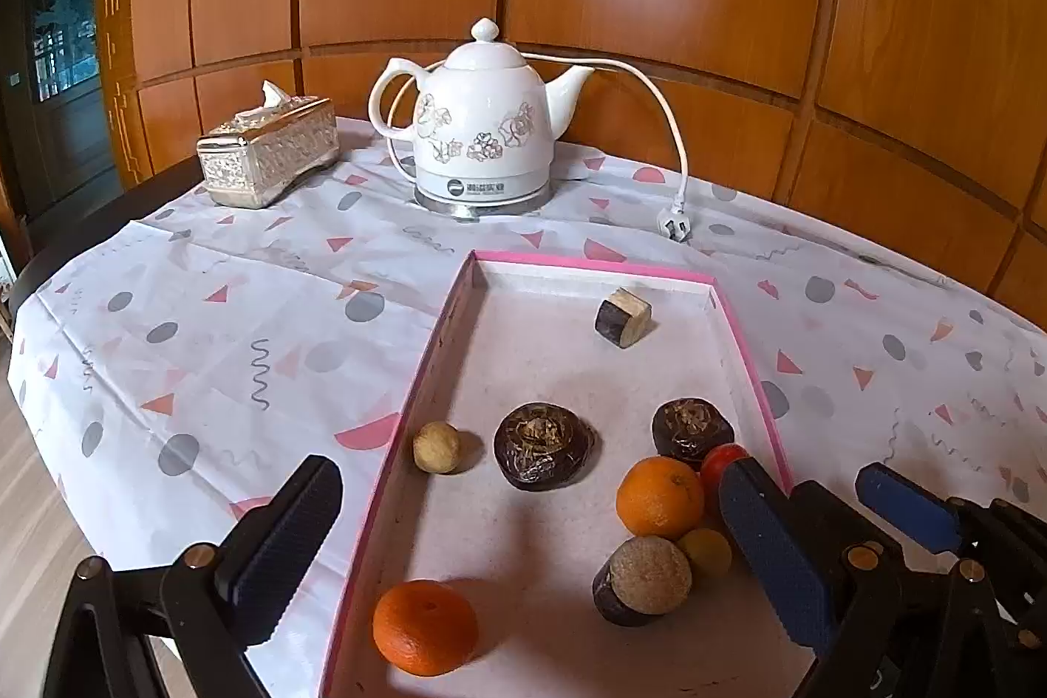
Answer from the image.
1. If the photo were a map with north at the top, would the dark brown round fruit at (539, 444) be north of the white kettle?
no
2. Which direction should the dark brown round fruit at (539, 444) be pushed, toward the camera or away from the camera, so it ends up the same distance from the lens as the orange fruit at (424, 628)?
toward the camera
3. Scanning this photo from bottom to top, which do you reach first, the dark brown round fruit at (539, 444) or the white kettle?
the dark brown round fruit
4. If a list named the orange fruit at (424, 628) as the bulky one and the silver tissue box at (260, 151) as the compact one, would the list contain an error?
yes
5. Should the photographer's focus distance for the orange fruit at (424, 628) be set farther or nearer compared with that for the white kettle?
nearer
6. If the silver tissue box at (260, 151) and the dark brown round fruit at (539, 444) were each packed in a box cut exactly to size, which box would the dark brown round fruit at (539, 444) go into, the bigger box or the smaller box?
the smaller box
